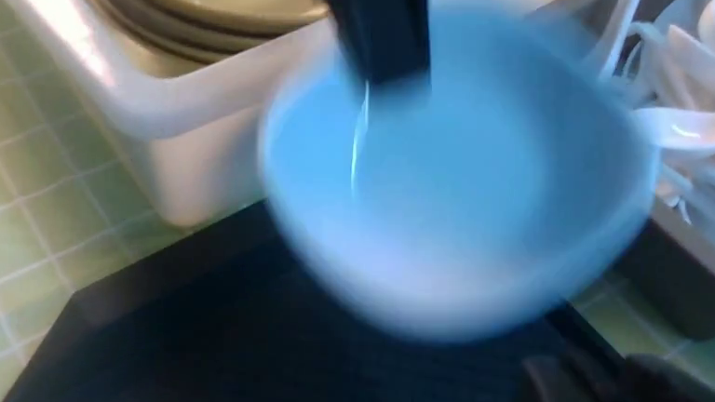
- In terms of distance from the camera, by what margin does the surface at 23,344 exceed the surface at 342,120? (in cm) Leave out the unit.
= 9.3
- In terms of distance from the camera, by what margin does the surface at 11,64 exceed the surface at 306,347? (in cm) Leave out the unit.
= 10.2
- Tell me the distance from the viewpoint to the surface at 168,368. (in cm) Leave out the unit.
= 45.4
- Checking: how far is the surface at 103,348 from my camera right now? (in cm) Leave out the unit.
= 43.9
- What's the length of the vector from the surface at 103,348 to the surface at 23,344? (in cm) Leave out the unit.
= 5.1
